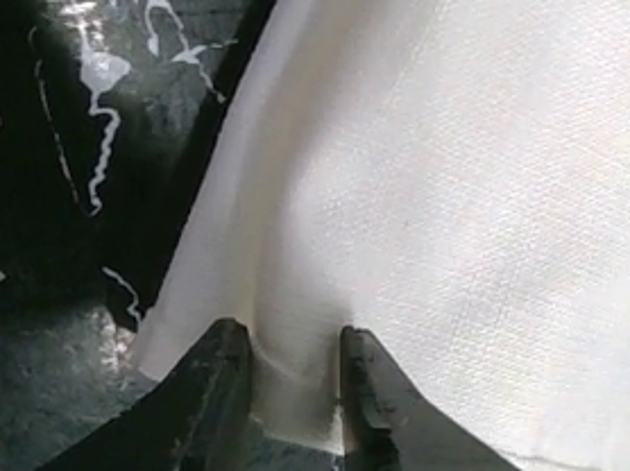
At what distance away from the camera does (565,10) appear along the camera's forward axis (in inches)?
6.77

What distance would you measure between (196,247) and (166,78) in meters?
0.031

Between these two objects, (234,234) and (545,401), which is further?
(545,401)

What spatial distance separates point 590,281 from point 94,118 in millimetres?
116

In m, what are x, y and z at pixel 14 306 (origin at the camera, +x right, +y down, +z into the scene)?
(-0.052, 0.012, 0.152)

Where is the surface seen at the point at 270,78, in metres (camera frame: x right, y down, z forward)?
(-0.008, -0.027, 0.154)

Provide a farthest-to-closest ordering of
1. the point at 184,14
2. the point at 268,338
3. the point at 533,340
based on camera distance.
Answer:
the point at 533,340 → the point at 268,338 → the point at 184,14

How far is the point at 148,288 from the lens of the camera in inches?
6.35

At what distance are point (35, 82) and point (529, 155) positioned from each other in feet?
0.316

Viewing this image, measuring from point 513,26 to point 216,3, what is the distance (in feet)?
0.188

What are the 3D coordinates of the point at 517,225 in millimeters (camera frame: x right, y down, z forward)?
(42, -2, 183)

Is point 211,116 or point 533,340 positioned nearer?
point 211,116

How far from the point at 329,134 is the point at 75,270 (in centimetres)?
5.1

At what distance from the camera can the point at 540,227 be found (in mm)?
187

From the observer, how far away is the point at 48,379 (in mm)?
159

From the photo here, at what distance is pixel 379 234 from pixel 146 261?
0.044 m

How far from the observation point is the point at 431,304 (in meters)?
0.180

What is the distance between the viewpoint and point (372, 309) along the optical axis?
174 millimetres

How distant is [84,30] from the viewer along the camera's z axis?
0.141 metres

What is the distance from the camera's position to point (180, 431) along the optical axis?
9.5 centimetres

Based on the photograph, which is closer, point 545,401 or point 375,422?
point 375,422

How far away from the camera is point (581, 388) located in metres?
0.210

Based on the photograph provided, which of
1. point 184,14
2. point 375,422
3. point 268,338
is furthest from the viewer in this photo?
point 268,338
